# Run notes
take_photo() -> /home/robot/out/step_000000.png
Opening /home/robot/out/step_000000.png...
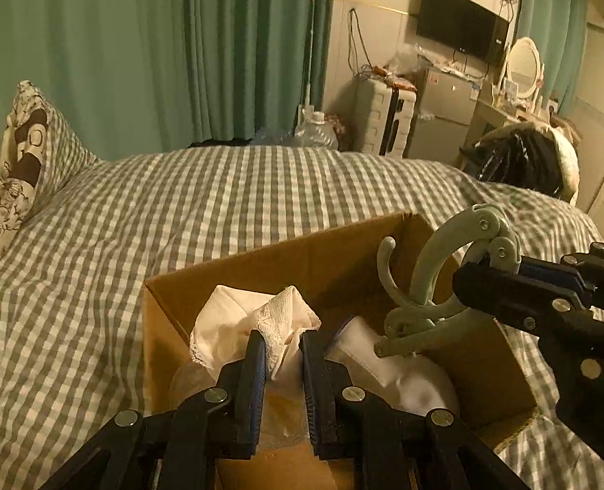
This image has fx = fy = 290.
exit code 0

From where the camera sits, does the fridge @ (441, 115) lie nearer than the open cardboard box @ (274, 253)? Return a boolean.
false
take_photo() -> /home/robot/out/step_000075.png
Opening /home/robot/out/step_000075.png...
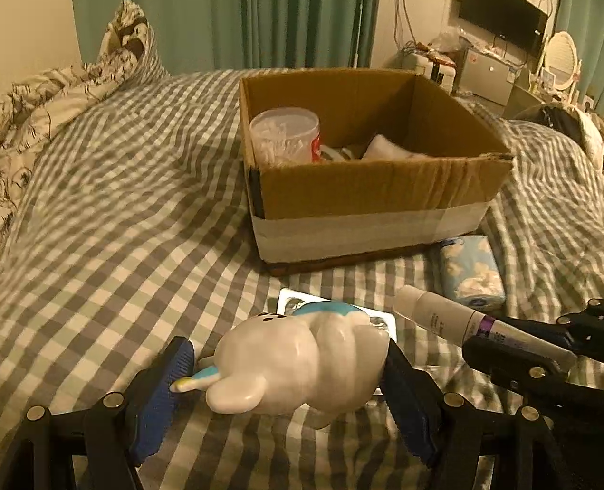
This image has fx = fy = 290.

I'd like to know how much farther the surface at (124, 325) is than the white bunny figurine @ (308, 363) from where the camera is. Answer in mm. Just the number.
30
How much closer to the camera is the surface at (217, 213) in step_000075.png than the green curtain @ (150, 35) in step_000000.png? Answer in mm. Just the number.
748
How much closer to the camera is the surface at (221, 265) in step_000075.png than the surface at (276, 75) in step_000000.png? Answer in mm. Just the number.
1581
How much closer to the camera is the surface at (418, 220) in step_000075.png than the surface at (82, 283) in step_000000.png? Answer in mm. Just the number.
42
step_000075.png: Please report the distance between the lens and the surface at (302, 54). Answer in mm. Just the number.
1855
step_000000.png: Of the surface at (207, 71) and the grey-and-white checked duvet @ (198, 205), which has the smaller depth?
grey-and-white checked duvet @ (198, 205)
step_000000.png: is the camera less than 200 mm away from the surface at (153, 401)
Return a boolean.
true
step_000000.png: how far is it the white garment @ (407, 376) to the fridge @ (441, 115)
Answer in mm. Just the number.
1810
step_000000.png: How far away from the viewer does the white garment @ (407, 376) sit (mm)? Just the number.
195
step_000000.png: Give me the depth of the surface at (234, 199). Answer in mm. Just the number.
375
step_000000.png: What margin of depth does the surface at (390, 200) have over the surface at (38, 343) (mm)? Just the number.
217
